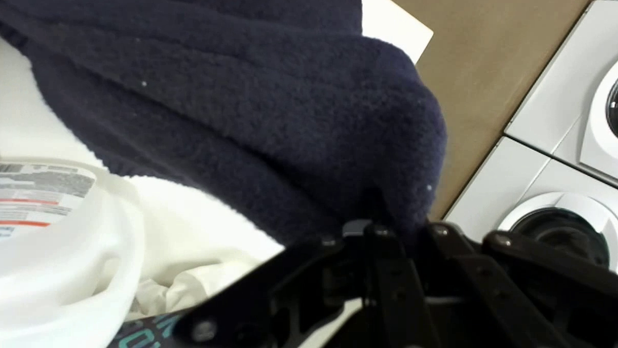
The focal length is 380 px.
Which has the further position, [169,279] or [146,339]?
[169,279]

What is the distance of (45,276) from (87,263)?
0.141ft

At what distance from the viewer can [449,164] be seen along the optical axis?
1805 mm

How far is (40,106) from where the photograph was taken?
0.395 metres

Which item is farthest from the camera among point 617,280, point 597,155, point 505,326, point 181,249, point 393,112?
point 597,155

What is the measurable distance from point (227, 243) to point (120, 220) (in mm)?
173

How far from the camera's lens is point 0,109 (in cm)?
38.4

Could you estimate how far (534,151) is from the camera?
1.646 metres

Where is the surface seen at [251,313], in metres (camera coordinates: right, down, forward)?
(-0.014, 0.033, 0.089)

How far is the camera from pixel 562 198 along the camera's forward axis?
1455 millimetres

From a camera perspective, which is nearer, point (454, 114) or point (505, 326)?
point (505, 326)

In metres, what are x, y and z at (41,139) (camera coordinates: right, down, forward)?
(-0.282, -0.037, 0.407)

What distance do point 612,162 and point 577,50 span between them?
562mm

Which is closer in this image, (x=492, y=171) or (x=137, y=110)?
(x=137, y=110)

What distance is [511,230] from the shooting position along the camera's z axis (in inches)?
63.18

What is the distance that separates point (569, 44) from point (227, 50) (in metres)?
2.008

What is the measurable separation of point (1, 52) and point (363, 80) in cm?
39.5

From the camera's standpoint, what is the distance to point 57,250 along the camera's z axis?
0.307m

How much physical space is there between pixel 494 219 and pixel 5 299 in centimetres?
177.7

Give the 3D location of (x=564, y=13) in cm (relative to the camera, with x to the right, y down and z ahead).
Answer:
(113.6, -71.7, 164.9)

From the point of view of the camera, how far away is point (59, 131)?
41.1 cm

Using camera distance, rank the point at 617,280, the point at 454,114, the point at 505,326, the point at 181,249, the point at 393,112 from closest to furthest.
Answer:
the point at 505,326 → the point at 617,280 → the point at 393,112 → the point at 181,249 → the point at 454,114

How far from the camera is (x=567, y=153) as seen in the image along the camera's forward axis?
152.0 cm
